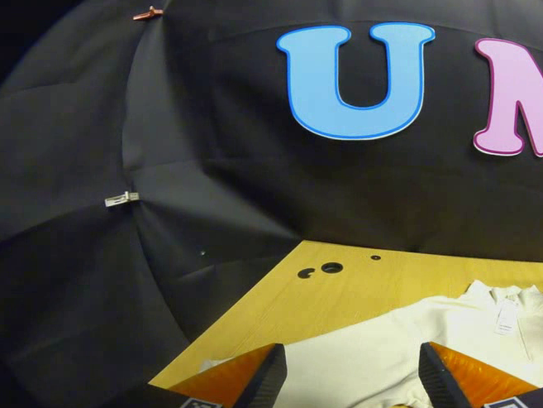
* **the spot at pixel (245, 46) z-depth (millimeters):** 553
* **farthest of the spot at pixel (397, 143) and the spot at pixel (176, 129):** spot at pixel (176, 129)
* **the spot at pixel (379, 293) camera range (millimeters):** 476
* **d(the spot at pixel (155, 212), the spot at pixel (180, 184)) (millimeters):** 107
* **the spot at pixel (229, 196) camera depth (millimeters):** 742
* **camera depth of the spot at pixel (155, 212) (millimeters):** 686
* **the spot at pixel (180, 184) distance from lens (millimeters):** 711
